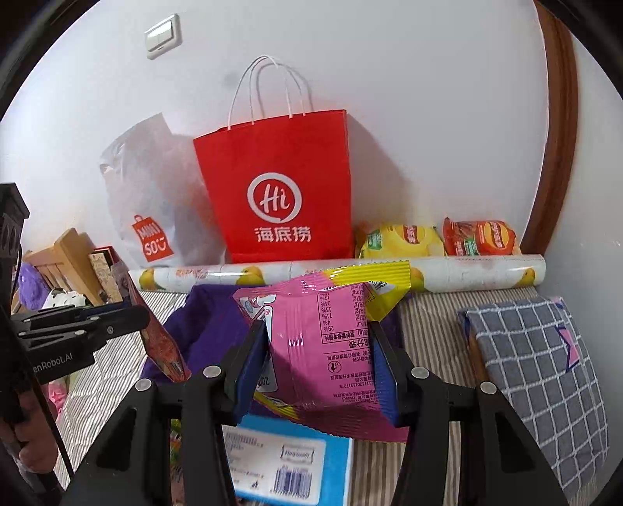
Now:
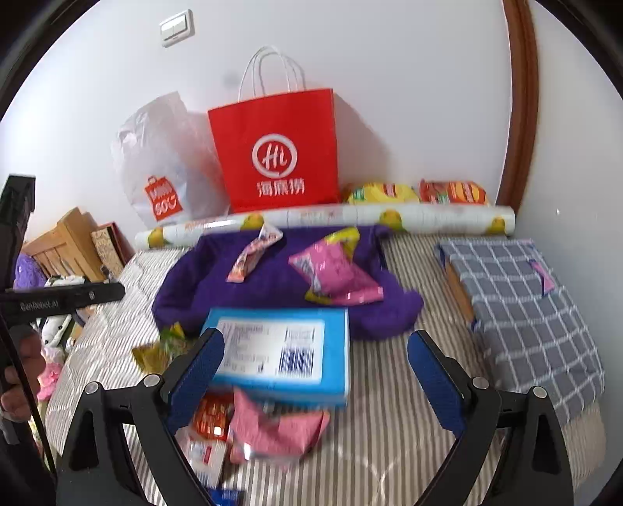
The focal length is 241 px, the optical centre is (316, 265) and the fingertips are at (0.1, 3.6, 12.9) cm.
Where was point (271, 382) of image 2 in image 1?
[266, 499]
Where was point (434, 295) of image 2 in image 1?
[454, 378]
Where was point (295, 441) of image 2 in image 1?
out of view
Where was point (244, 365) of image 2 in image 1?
[237, 477]
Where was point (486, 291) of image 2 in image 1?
[510, 378]
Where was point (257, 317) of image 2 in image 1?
[251, 424]
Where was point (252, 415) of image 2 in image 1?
out of view
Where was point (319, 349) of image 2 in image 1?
[318, 470]
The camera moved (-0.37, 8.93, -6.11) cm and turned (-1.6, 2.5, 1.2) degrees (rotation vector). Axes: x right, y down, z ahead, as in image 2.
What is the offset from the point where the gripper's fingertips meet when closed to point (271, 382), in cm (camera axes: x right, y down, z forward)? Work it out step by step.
In image 1: (266, 499)
Lens distortion: too large to triangulate
Depth by eye ≈ 18.7 cm
Right of the camera ≈ -3.9 cm
Down from the camera ≈ 10.1 cm
Offset = (right, down, depth) − fingertips = (-3.9, 10.1, 18.7) − (0.1, 3.6, 12.9) = (-4.0, 6.5, 5.8) cm
Is that point where the fingertips would close? no
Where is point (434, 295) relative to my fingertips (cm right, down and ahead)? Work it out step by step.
In image 1: (454, 378)
Lens distortion: too large to triangulate
Depth by eye ≈ 31.9 cm
Right of the camera ≈ 17.2 cm
Down from the camera ≈ 4.4 cm
Offset = (right, down, depth) − fingertips = (17.2, 4.4, 31.9) − (0.1, 3.6, 12.9) = (17.1, 0.8, 19.0) cm
Is that point where the fingertips would close? no
